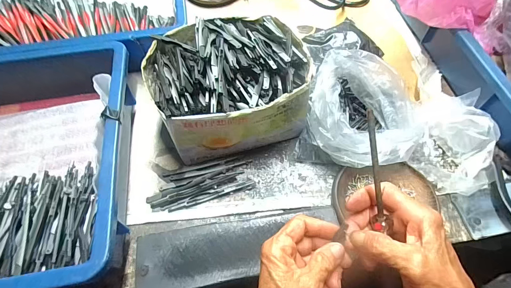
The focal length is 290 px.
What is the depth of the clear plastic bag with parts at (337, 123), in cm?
34.1
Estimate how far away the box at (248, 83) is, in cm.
35.5
